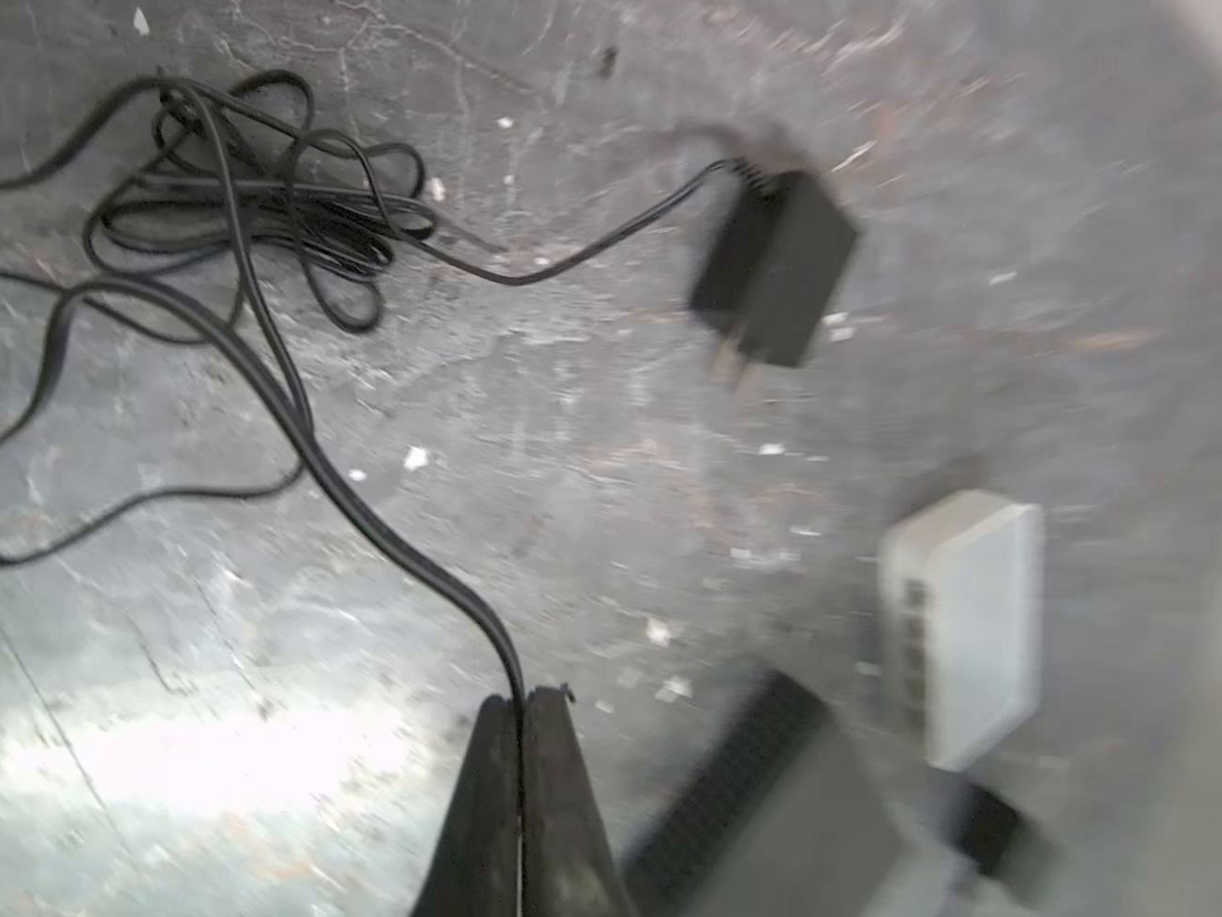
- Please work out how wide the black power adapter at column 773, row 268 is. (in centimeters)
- 4.2 cm
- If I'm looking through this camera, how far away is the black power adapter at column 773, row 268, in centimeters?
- 19.0 cm
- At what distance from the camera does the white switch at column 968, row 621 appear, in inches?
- 10.6 in
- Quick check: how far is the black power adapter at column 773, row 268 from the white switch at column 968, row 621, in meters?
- 0.192 m
